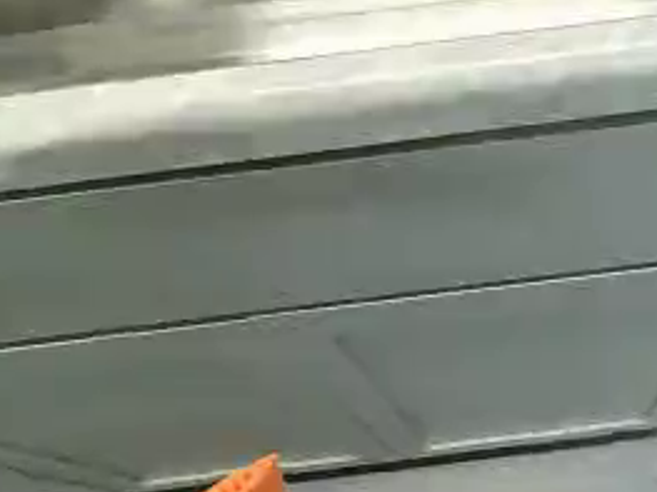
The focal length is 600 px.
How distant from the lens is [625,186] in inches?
13.05

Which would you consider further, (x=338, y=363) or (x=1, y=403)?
(x=1, y=403)

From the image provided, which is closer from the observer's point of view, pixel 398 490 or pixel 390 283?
pixel 390 283

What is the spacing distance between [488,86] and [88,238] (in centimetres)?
24.9

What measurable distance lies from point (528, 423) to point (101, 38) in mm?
694

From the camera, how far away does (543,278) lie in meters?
0.439

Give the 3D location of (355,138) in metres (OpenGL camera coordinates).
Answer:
(0.015, 0.052, -0.314)

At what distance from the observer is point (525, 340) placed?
54.1 centimetres

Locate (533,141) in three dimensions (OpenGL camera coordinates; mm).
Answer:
(105, 56, -307)

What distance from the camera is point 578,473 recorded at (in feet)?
3.026

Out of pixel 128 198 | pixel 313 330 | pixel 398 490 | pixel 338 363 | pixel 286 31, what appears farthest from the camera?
pixel 398 490

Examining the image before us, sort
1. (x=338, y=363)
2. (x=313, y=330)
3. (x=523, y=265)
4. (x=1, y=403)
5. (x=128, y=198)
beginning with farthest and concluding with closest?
1. (x=1, y=403)
2. (x=338, y=363)
3. (x=313, y=330)
4. (x=523, y=265)
5. (x=128, y=198)

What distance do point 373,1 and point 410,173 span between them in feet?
0.273

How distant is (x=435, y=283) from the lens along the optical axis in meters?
0.445

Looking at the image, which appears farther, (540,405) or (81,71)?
(540,405)

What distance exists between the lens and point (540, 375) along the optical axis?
0.631 m

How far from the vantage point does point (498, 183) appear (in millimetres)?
338

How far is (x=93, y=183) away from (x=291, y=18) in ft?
0.439

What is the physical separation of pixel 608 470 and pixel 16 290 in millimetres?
867

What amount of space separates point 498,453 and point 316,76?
0.845 meters

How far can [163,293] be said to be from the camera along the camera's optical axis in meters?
0.464

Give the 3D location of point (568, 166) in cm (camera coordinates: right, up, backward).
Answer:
(13.0, 4.7, -32.0)

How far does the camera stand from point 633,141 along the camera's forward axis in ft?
0.984
